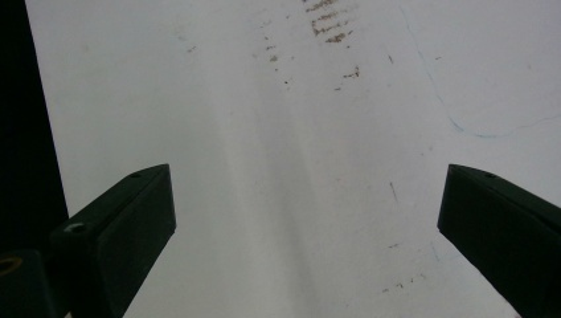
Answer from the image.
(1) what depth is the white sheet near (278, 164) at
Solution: Around 0.221 meters.
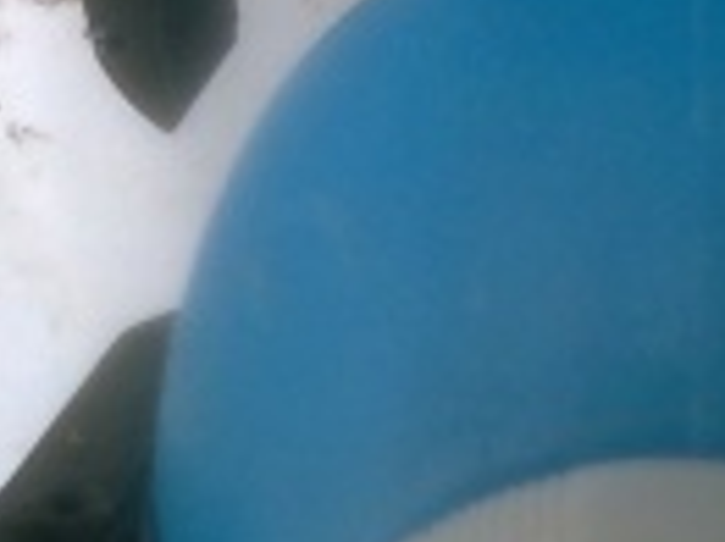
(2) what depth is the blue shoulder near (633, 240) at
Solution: Around 0.068 meters.
